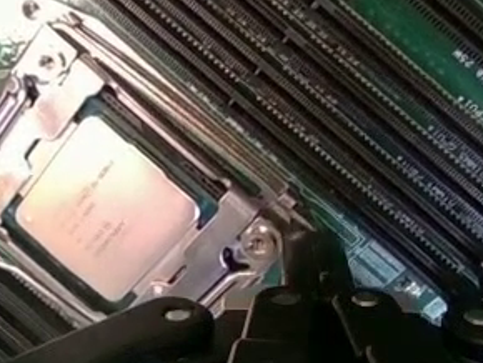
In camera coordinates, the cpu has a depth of 7 inches.
